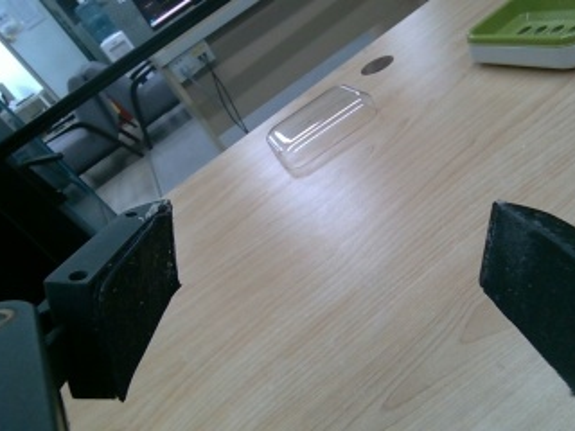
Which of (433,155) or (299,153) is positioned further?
(299,153)

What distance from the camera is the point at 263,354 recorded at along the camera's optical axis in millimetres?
291

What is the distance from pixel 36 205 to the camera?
1262 mm

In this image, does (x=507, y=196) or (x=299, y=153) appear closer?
(x=507, y=196)

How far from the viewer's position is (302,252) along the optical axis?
1.164ft

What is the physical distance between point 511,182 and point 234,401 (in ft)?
0.851

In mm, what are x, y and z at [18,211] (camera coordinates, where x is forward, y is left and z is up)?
(1231, 851, 14)

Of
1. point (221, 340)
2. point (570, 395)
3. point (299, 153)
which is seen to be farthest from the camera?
point (299, 153)

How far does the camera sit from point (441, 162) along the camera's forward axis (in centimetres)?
34.9

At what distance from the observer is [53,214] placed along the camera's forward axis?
1.296 metres

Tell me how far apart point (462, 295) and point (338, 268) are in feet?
0.329

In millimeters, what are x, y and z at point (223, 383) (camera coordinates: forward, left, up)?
(289, 47, -125)

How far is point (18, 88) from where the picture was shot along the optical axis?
3091 mm

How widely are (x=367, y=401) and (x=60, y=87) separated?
362.4cm

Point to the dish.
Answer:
[559, 31]

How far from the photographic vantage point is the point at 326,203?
1.282ft

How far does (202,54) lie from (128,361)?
1.785 m

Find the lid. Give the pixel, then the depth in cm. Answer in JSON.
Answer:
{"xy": [322, 128], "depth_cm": 48.1}

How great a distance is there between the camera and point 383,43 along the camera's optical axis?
63.1 cm
